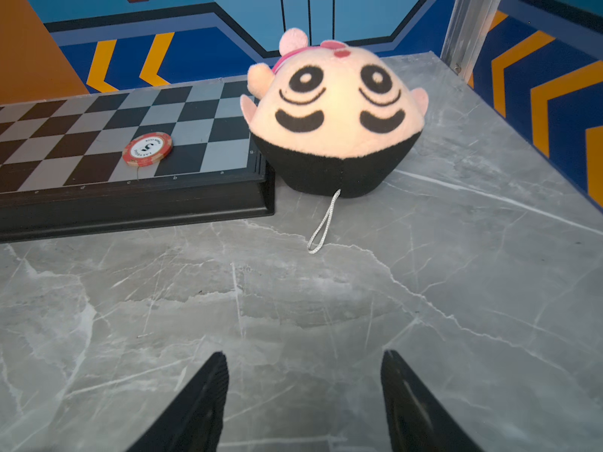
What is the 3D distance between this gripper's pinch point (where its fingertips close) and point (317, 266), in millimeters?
89

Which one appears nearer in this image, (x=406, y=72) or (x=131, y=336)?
(x=131, y=336)

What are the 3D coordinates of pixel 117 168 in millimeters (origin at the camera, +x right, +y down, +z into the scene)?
(-147, -43, 204)

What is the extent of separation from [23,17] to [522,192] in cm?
60.7

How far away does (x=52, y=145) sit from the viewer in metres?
0.231

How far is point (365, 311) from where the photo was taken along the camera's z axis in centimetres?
16.1

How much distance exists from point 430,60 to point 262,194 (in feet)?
1.105

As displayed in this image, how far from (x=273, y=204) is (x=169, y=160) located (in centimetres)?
8.9

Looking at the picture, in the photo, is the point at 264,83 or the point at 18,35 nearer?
the point at 264,83

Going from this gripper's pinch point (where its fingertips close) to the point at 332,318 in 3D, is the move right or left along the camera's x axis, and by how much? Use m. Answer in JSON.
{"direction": "right", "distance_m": 0.019}

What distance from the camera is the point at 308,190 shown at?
0.195 meters

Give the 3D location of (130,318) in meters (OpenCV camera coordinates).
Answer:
(-0.113, 0.057, 0.171)

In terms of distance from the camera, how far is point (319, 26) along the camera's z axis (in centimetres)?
36.8

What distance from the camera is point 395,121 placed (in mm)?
155

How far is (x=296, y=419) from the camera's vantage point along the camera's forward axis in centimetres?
13.2

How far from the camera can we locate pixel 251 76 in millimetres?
214

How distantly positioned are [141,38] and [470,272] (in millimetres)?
484

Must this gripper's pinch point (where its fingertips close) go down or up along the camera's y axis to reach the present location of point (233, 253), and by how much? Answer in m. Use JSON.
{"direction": "up", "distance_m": 0.028}

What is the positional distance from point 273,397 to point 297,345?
0.027 meters

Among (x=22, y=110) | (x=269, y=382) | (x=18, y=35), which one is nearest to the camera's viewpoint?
(x=269, y=382)

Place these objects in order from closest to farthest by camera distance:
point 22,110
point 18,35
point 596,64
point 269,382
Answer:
point 269,382 → point 596,64 → point 22,110 → point 18,35

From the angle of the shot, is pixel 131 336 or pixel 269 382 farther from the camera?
pixel 131 336

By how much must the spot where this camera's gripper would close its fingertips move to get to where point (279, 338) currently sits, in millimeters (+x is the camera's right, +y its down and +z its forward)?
(-14, 16, 60)

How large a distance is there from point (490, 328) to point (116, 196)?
10.47 inches

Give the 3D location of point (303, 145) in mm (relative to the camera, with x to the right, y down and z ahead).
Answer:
(1, -47, 156)

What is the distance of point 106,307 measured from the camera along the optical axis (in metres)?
0.177

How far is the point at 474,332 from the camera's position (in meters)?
0.148
